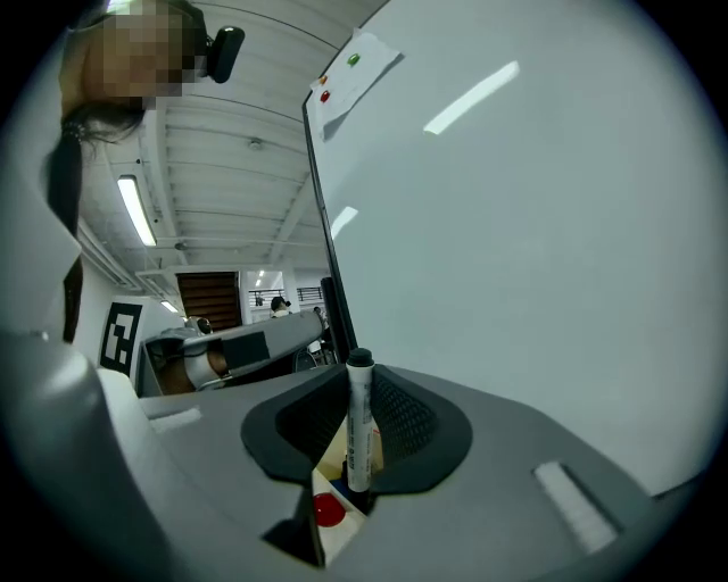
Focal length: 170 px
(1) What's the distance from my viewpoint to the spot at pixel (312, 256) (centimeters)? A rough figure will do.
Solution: Approximately 356 cm.
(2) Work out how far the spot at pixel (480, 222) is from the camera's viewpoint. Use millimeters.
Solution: About 104 mm.
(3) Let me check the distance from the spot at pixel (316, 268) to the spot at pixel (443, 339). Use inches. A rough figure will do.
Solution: Approximately 148 in.
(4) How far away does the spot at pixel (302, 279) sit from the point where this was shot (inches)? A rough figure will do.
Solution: The camera is 138 in from the spot at pixel (302, 279).
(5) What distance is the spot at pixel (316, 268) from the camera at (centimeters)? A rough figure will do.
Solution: The spot at pixel (316, 268) sits about 370 cm away.
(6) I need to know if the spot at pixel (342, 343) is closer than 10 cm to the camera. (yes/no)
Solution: No
